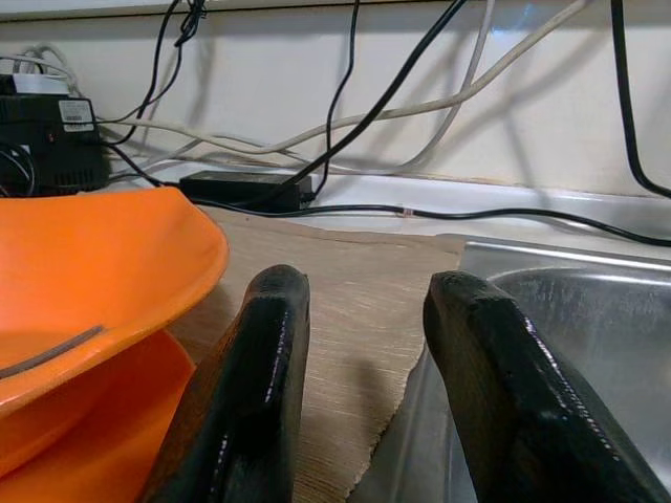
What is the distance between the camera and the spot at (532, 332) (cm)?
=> Around 6.9 centimeters.
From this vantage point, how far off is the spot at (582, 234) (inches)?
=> Looks like 15.2 inches.
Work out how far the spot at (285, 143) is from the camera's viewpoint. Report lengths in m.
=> 0.443 meters.
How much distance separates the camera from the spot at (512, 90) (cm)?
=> Depth: 38.7 centimeters.
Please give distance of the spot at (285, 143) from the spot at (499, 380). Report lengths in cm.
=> roughly 40.9 centimeters
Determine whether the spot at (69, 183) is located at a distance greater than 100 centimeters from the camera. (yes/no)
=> No
